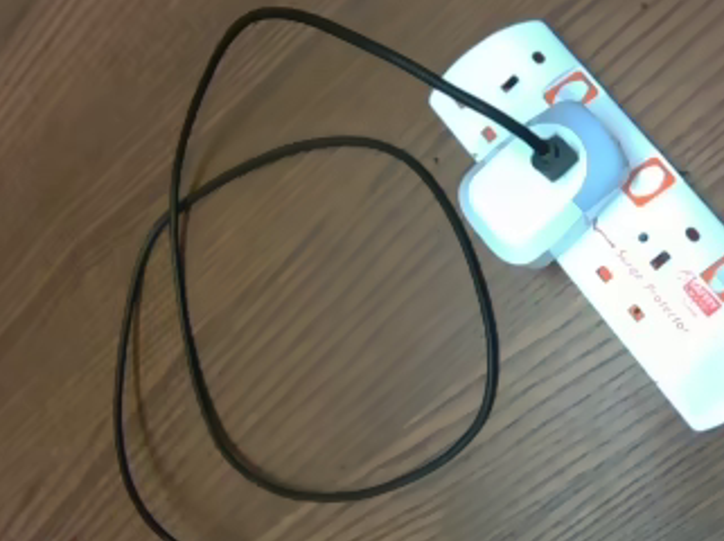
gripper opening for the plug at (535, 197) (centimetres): 7
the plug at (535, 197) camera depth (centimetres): 30
